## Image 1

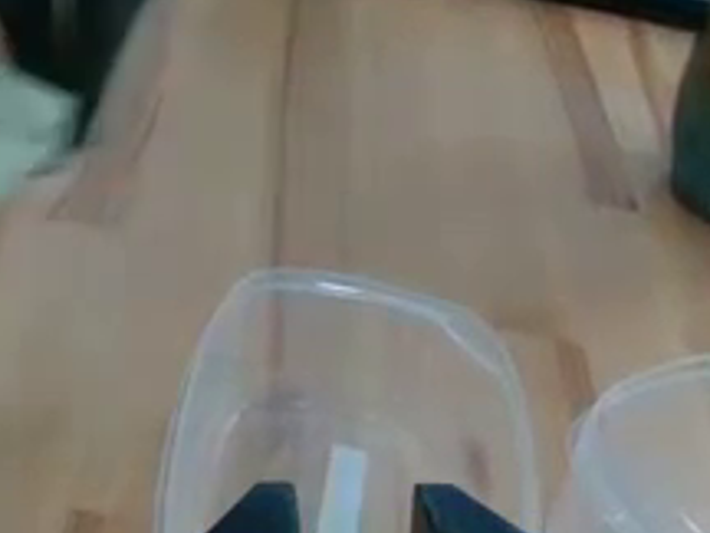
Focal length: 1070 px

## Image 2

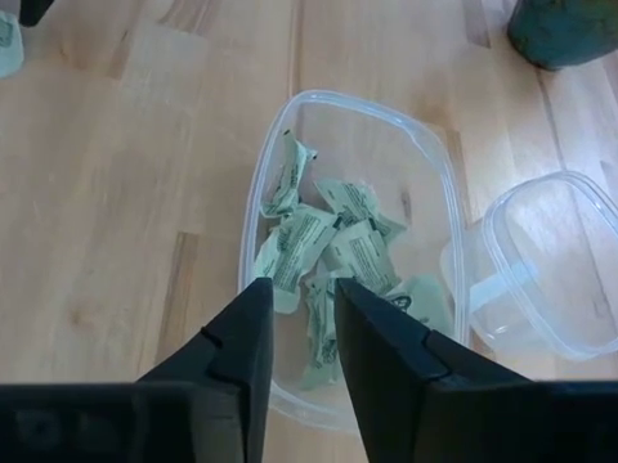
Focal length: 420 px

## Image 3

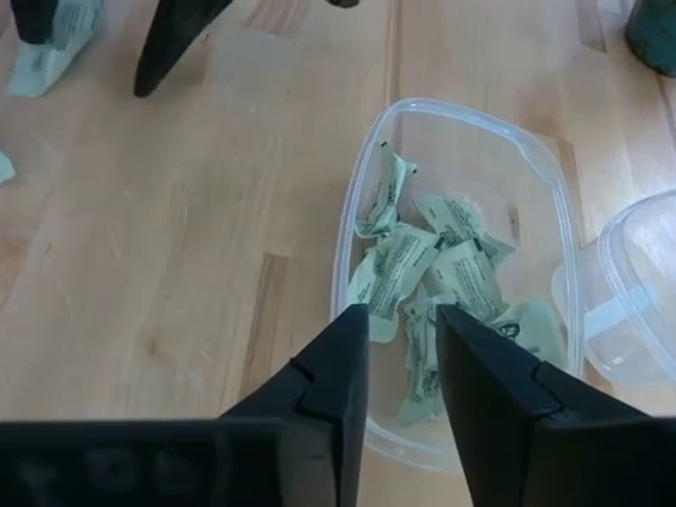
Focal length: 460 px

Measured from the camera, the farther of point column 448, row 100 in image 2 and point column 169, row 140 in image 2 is point column 448, row 100 in image 2.
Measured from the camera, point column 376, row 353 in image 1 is thirty-eight centimetres away.
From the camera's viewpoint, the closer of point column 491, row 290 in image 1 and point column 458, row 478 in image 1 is point column 458, row 478 in image 1.
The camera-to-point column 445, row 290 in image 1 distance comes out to forty-two centimetres.
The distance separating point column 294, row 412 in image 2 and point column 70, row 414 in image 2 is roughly seventeen centimetres.
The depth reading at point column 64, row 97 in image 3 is twenty-one centimetres.
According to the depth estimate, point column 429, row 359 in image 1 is thirty-nine centimetres from the camera.
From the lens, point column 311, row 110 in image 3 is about twenty-four centimetres away.
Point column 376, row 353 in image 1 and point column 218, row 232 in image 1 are eight centimetres apart.
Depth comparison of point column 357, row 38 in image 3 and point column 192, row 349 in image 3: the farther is point column 357, row 38 in image 3.
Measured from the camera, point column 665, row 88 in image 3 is thirty-three centimetres away.
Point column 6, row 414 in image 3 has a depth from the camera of sixteen centimetres.
